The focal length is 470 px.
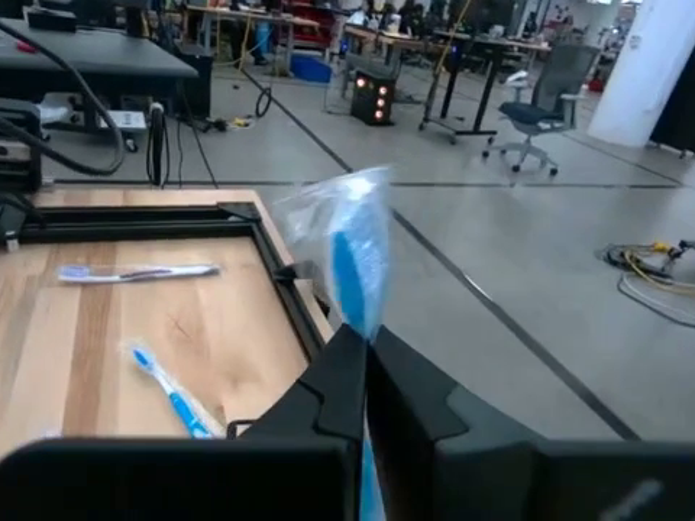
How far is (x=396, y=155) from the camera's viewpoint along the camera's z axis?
13.559 feet

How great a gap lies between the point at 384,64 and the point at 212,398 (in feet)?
17.127

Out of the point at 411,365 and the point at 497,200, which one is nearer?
the point at 411,365

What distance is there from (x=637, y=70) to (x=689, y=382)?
4606 millimetres

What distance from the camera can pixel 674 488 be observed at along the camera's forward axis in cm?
3.7

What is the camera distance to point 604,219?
3606 mm

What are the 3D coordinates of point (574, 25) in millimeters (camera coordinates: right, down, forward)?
(2553, -2663, 5452)

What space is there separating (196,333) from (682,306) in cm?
290.6

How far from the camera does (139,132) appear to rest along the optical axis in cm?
313.6

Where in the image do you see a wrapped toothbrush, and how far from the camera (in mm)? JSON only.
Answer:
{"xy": [348, 277], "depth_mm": 91}

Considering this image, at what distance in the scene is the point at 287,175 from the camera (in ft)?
10.840

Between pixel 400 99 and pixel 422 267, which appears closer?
pixel 422 267

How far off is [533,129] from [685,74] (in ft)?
8.838

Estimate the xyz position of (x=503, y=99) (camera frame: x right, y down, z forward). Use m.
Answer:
(1.714, -1.789, 5.309)

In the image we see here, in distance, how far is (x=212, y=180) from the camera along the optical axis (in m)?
2.991

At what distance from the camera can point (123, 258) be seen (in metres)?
0.592

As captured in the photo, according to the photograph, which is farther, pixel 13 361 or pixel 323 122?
pixel 323 122

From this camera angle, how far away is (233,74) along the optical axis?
555.6 cm
